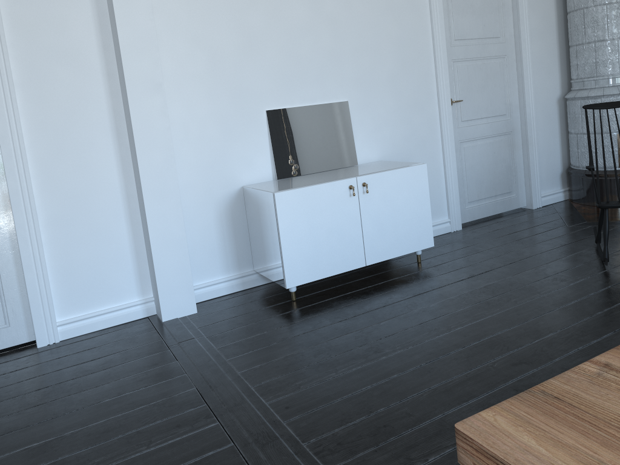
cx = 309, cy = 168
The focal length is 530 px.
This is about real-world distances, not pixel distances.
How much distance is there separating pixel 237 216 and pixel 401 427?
2.05m

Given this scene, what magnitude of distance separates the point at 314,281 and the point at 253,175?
0.87m

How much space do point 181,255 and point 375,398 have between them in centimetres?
164

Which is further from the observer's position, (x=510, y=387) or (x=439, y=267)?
(x=439, y=267)

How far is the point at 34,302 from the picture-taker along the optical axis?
124 inches

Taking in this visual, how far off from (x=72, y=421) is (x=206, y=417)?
23.9 inches

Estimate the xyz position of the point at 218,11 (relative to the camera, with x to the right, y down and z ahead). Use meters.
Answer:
(-0.62, -1.07, 3.63)

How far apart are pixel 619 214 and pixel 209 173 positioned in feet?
11.5

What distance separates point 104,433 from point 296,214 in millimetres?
1601

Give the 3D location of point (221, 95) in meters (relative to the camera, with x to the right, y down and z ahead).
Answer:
(-0.61, -0.50, 3.66)

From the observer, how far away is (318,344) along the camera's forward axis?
2.79m

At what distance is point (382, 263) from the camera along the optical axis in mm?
4009

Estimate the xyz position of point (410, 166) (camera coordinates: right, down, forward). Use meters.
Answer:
(0.71, -0.02, 3.75)

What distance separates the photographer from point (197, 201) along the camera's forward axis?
362 cm

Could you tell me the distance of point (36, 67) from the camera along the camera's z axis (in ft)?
10.3

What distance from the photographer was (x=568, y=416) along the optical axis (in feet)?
2.67

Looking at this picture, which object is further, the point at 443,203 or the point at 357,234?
the point at 443,203

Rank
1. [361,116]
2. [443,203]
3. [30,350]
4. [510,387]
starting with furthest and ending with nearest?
[443,203], [361,116], [30,350], [510,387]

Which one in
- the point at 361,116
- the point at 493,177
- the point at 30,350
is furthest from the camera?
the point at 493,177

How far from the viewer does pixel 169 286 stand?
3.35 m

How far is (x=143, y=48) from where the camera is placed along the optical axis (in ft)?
10.5

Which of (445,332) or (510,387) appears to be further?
(445,332)

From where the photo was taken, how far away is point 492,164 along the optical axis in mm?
4971
